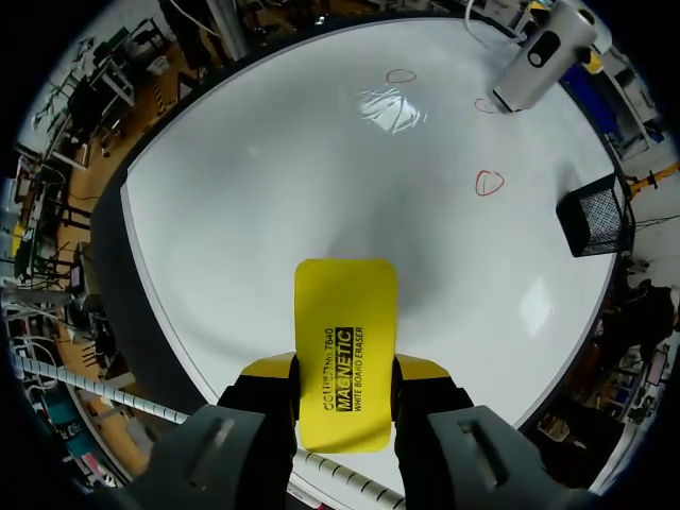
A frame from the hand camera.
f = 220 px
### What's the extra depth of the spot at <270, 338> beyond the yellow eraser seen at <345, 352>? (Unit: centimeters) Round it. Digits only.
8

### ok so the spot at <381, 335> and the spot at <422, 137>, which one is further away from the camera in this shot
spot at <422, 137>

### Let me know the depth of the spot at <221, 235>. (Unit: centimeters) Round it. Digits only.
18

### i need the depth for the spot at <291, 211>
(Unit: centimeters) Round it. Digits only.
18

### Please tell me the depth of the spot at <358, 429> as seen from the camera. (Unit: centimeters) Round it. Digits only.
9

### From the camera, how far is the spot at <421, 244>? (Unit: centimeters) Round it. Digits only.
17

### The spot at <422, 137> and the yellow eraser seen at <345, 352>: distance? (Unit: centimeters) Round it. Digits only.
20

### Estimate the real-world distance between the spot at <270, 338> and the spot at <358, 429>. (Unit: centimeters) Round it. Digits only.
11

